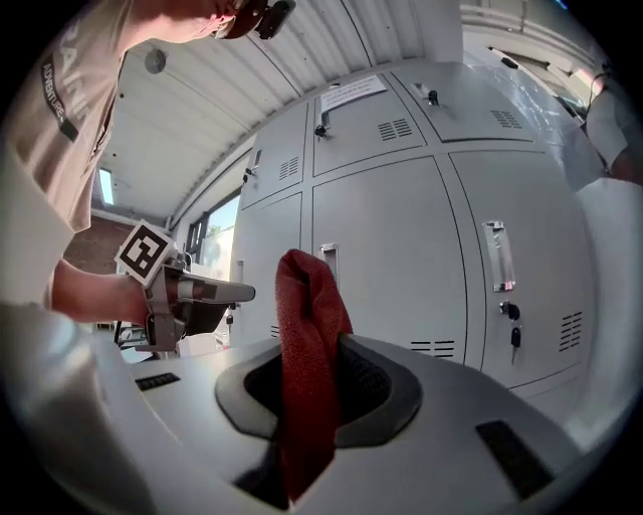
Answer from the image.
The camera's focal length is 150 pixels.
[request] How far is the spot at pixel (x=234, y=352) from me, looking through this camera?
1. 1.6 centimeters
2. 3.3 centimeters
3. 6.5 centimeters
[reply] 3
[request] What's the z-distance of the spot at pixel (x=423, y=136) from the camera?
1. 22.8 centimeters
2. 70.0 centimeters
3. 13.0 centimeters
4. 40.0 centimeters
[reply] 1
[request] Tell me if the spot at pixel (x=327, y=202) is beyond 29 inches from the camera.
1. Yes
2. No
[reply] 2
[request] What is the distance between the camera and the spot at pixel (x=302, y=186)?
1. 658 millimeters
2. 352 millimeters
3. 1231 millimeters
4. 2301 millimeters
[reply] 2
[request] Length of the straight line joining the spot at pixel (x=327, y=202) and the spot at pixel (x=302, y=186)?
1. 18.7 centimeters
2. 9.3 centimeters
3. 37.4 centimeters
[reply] 2
